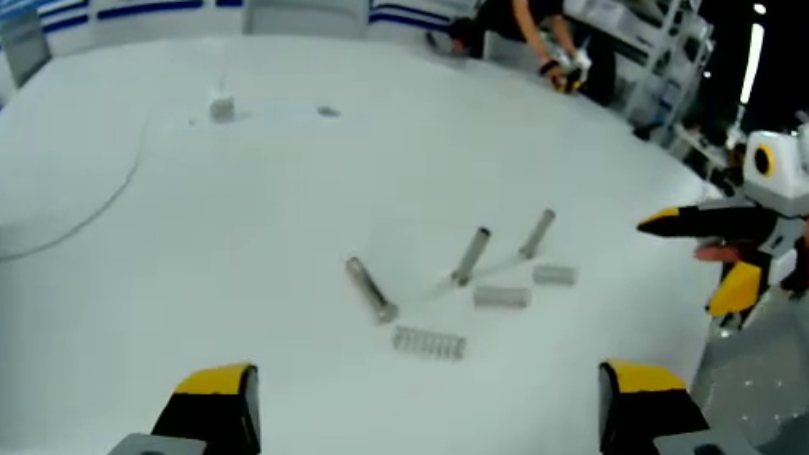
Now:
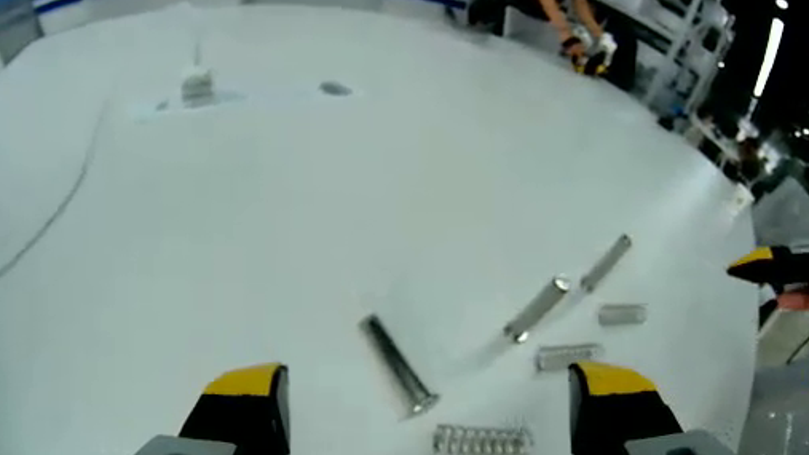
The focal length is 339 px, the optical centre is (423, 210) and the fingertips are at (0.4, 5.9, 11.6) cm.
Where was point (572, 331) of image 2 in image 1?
[508, 280]
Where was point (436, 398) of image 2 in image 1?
[396, 309]
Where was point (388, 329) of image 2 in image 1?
[365, 267]
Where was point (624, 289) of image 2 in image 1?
[557, 256]
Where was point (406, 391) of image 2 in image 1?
[375, 303]
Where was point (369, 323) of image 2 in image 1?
[351, 263]
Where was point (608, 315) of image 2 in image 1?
[544, 275]
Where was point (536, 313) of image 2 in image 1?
[472, 259]
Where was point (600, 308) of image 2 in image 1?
[536, 269]
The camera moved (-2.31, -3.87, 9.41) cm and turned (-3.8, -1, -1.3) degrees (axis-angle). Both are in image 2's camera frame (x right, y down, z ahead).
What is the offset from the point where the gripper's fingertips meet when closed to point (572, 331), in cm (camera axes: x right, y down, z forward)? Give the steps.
Same point in image 1: (508, 280)
Lens distortion: too large to triangulate
Estimated depth ≈ 21.8 cm
Right of the camera ≈ 10.7 cm
Down from the camera ≈ 8.8 cm
Offset = (right, down, depth) − fingertips = (10.7, 8.8, 21.8) − (0.4, 5.9, 11.6) = (10.3, 2.9, 10.2) cm
Would the fingertips close on that exact spot? no
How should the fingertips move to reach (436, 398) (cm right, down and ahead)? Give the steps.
Same point in image 1: (396, 309)
Lens distortion: too large to triangulate
Estimated depth ≈ 15.0 cm
Right of the camera ≈ 0.6 cm
Down from the camera ≈ 9.3 cm
Offset = (right, down, depth) − fingertips = (0.6, 9.3, 15.0) − (0.4, 5.9, 11.6) = (0.2, 3.4, 3.4) cm
Would the fingertips close on that exact spot? no
